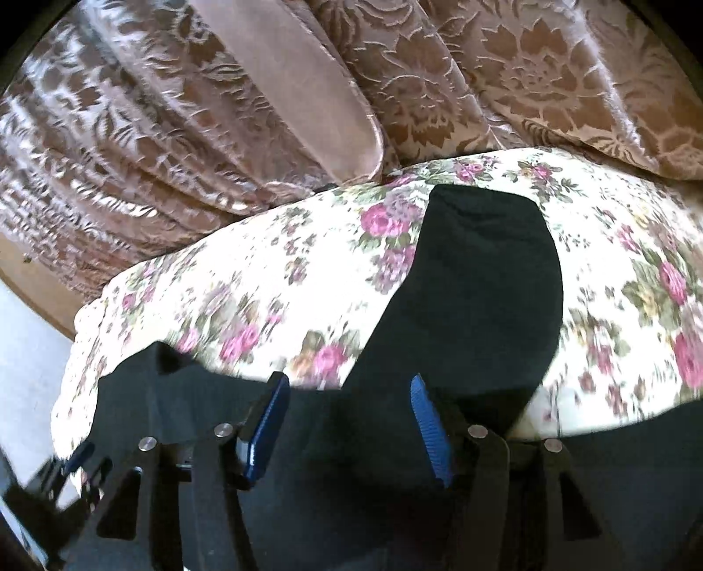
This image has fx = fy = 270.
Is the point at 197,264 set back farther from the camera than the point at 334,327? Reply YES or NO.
YES
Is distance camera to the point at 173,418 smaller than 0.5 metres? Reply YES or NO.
YES
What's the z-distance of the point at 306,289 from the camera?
roughly 0.283 metres
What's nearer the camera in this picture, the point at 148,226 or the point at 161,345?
the point at 161,345
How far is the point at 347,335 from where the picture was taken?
roughly 0.237 metres
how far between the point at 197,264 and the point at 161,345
roughly 0.197 metres
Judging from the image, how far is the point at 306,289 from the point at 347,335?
roughly 0.077 metres
